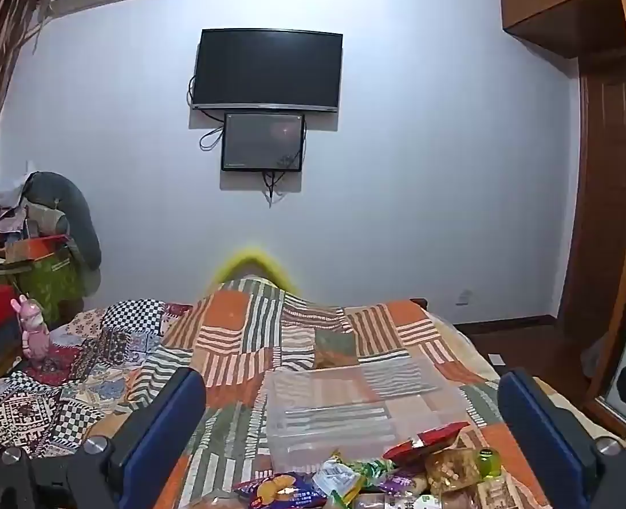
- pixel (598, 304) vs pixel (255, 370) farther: pixel (598, 304)
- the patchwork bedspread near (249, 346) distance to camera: 2.7 ft
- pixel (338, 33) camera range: 5.1 ft
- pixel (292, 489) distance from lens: 1.0 ft
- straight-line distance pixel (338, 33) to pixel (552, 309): 7.7 ft
